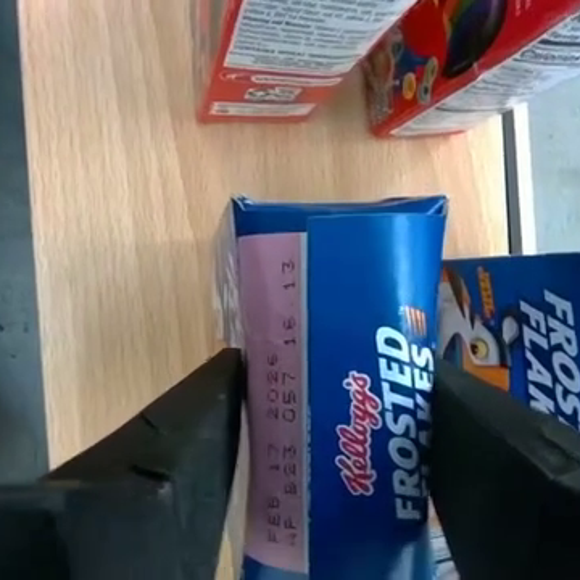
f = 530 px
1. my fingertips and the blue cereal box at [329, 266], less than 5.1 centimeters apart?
Yes.
